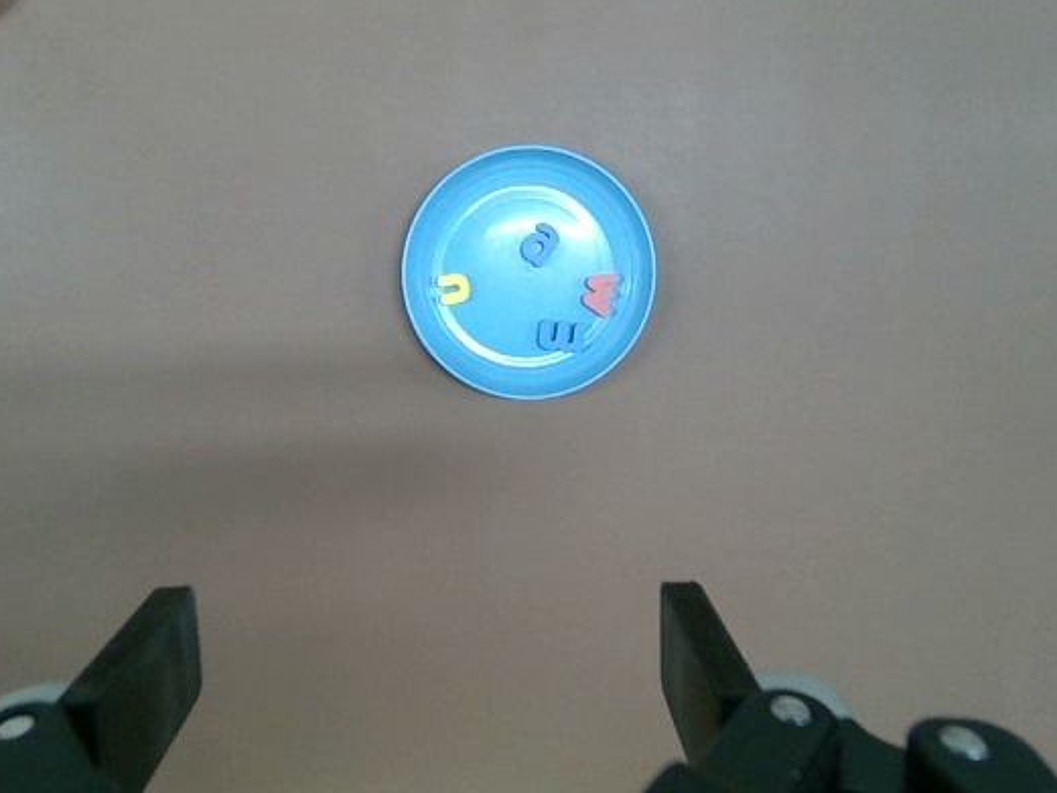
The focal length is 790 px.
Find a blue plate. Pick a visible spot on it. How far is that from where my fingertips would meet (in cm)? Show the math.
Where the fingertips would meet: pixel (431, 595), depth ~ 16.4 cm
Blue plate: pixel (530, 246), depth ~ 62.5 cm
Forward = object depth - fingertip depth = 62.5 - 16.4 = 46.1 cm
Right of the fingertips ~ 4.8 cm
Down from the fingertips ~ -11.0 cm
Total distance = sqrt(forward**2 + right**2 + down**2) = sqrt(46.1**2 + 4.8**2 + (-11.0)**2) = 47.6 cm
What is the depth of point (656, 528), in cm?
65.0
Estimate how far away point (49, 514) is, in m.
0.646
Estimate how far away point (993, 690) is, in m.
0.662
